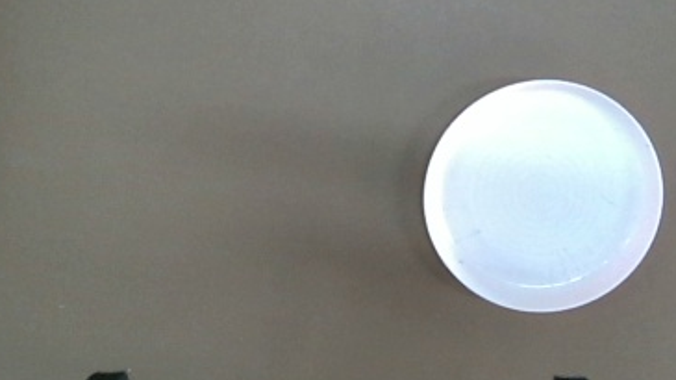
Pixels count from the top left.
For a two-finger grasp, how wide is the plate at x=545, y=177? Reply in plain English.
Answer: Probably around 186 millimetres.
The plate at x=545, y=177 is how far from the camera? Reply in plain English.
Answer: Maybe 568 millimetres.
